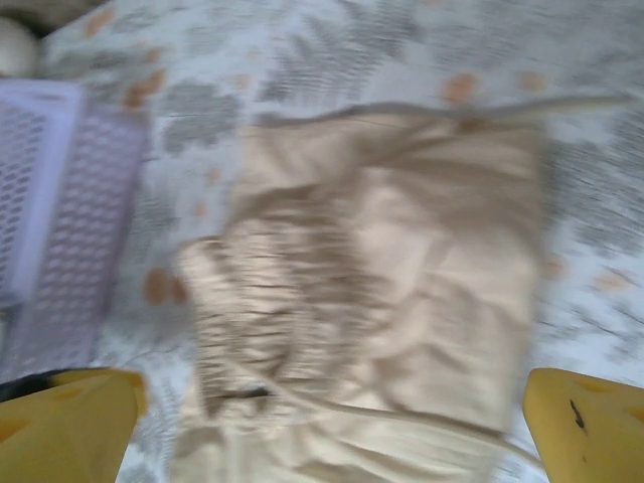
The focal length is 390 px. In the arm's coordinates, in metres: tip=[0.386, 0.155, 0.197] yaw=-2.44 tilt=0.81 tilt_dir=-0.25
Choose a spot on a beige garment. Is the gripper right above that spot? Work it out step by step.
Beige garment: at (367, 279)
Spot straight below the gripper: (457, 350)
Error right in the picture ≈ -0.039 m
Error up in the picture ≈ 0.038 m
Picture right, in the arm's axes = (cos(yaw), sin(yaw)) = (cos(-2.44), sin(-2.44)) = (-0.764, -0.645)
Picture up, in the arm's axes = (-sin(yaw), cos(yaw)) = (0.645, -0.764)
Move = error right * picture right + error up * picture up = -0.039 * (-0.764, -0.645) + 0.038 * (0.645, -0.764) = (0.054, -0.004) m
New position = tip + move = (0.386, 0.155) + (0.054, -0.004) = (0.440, 0.151) m
Distance to move = sqrt(0.054^2 + (-0.004)^2) = 0.054 m
Lined up (within 0.02 m)? 0.054 >= 0.02, so no
